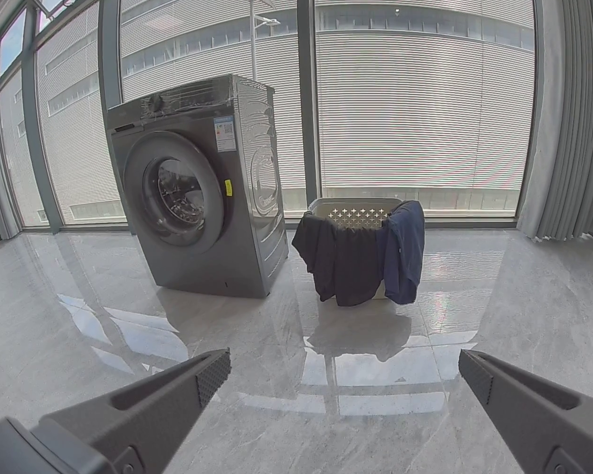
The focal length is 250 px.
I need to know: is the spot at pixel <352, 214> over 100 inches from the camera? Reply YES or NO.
NO

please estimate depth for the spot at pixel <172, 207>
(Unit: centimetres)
It's about 101.1 centimetres away.

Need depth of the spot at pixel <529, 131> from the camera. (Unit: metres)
I'd say 1.087 metres.

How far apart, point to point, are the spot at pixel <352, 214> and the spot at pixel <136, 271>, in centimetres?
It comes to 126.3 centimetres.

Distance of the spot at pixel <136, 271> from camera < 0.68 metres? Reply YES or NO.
NO

